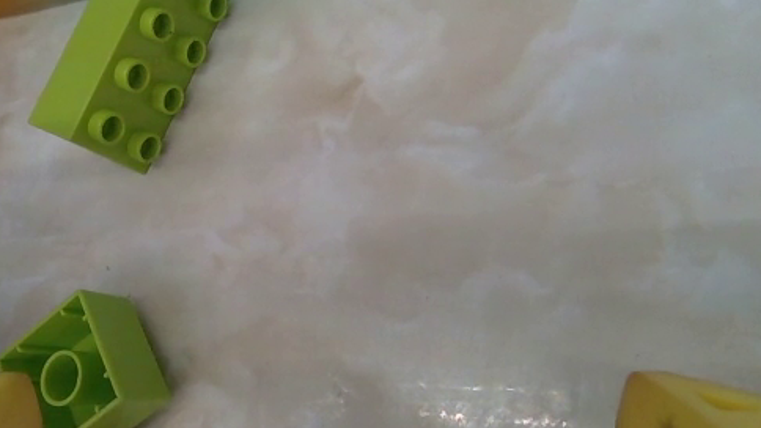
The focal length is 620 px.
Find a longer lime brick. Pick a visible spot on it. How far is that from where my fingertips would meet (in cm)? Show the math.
Where the fingertips would meet: pixel (329, 404), depth ≈ 9.3 cm
Longer lime brick: pixel (113, 93), depth ≈ 17.1 cm
Forward = object depth - fingertip depth = 17.1 - 9.3 = 7.8 cm
Right of the fingertips ≈ -5.9 cm
Down from the fingertips ≈ -5.6 cm
Straight-line distance = sqrt(forward^2 + right^2 + down^2) = sqrt(7.8^2 + (-5.9)^2 + (-5.6)^2) = 11.3 cm
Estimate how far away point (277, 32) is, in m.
0.186
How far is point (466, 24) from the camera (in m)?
0.162
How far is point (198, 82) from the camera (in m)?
0.193
